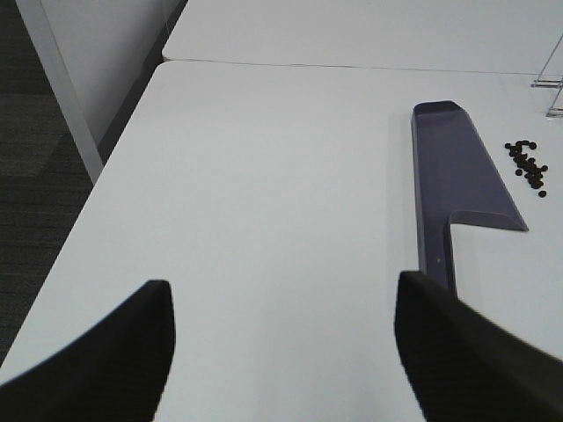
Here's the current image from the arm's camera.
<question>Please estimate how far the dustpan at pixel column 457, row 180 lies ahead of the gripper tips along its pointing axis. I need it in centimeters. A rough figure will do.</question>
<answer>In the gripper's forward direction, the gap from the tips to the dustpan at pixel column 457, row 180 measures 36 cm.</answer>
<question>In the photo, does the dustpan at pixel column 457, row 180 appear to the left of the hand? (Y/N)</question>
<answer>N</answer>
